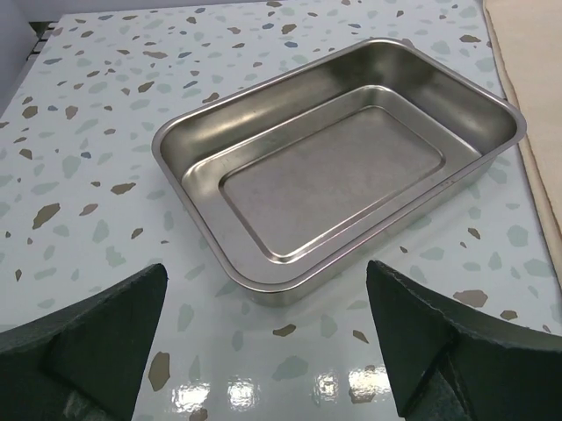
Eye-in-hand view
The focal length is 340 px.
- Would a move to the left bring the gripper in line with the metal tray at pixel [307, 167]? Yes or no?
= no
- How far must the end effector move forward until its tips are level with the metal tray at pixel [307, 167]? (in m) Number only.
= 0.133
